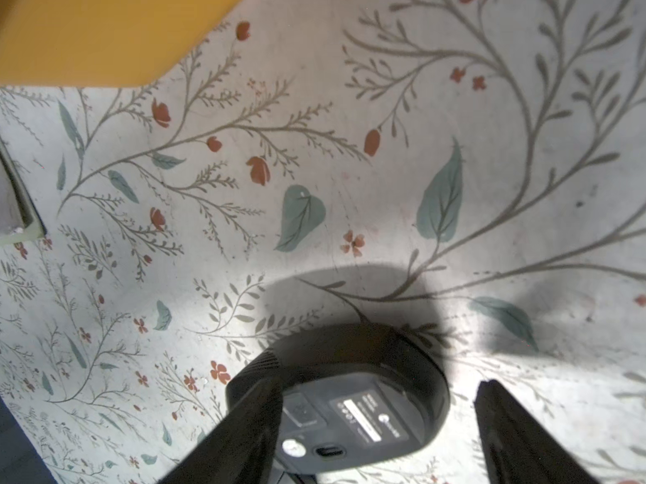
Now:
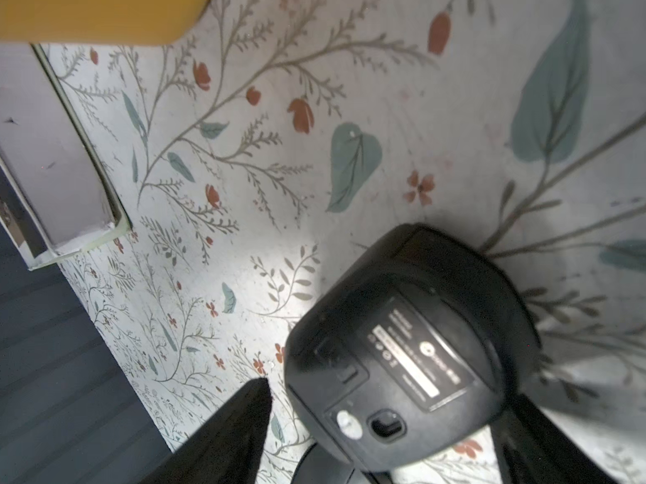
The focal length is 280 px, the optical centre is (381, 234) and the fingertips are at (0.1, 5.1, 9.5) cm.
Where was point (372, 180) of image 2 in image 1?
[316, 232]
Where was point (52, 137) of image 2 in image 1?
out of view
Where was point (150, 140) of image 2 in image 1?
[88, 154]
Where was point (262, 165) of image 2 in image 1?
[216, 202]
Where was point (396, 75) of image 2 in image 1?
[340, 161]
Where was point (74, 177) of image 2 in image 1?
out of view
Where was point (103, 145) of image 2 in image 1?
[19, 145]
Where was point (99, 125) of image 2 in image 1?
[18, 124]
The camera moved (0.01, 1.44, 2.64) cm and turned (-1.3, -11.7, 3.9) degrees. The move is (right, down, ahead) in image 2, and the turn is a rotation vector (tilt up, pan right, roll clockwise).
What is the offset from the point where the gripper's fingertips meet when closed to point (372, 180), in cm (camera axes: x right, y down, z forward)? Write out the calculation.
In image 1: (316, 232)
Lens distortion: small, but non-square pixels can throw off triangulation
Depth by eye ≈ 9.6 cm
Right of the camera = (x - centre x) · depth / focal length = (372 - 381) · 9.6 / 280 = -0.3 cm
Down from the camera = (y - centre y) · depth / focal length = (180 - 234) · 9.6 / 280 = -1.9 cm
From the fingertips = (right, down, depth) - fingertips = (-0.3, -1.9, 9.6) - (0.1, 5.1, 9.5) = (-0.4, -7.0, 0.1) cm
Is that point where the fingertips would close? no
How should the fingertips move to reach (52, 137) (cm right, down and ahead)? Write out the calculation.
In image 1: out of view, so can't triangulate
Depth by eye ≈ 18.4 cm
Right of the camera ≈ -21.7 cm
Down from the camera ≈ -6.0 cm
From the fingertips = (right, down, depth) - fingertips = (-21.7, -6.0, 18.4) - (0.1, 5.1, 9.5) = (-21.8, -11.1, 8.9) cm
Is that point where the fingertips would close? no
